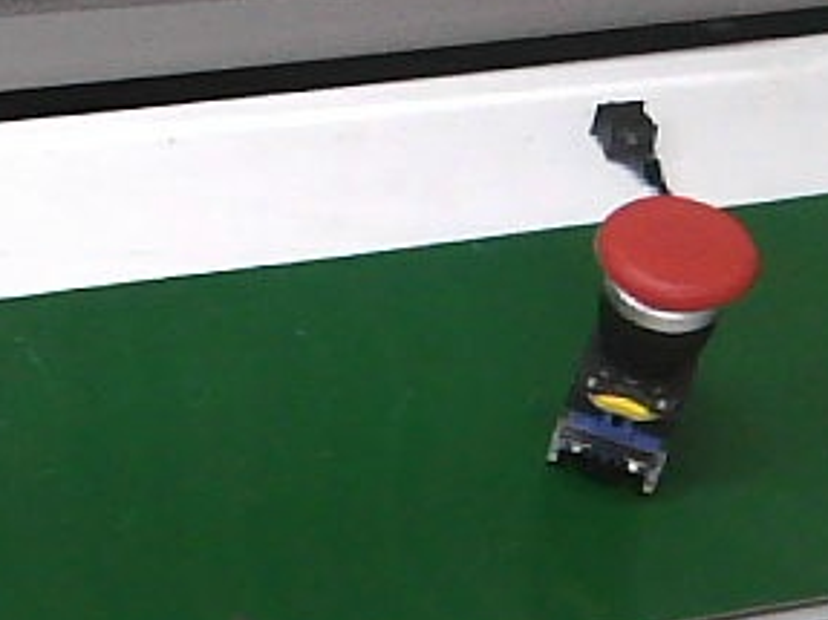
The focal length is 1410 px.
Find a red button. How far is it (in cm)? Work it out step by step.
Position in the image: (679, 255)
Opposite edges: (598, 253), (757, 253)
Size in pixels = 757 − 598 = 159 px
Physical size ≈ 3.6 cm
Distance = focal length × physical size / size in pixels = 1410 × 3.6 / 159 = 31.9 cm
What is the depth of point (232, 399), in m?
0.41
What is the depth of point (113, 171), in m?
0.58
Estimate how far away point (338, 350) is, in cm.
42.0
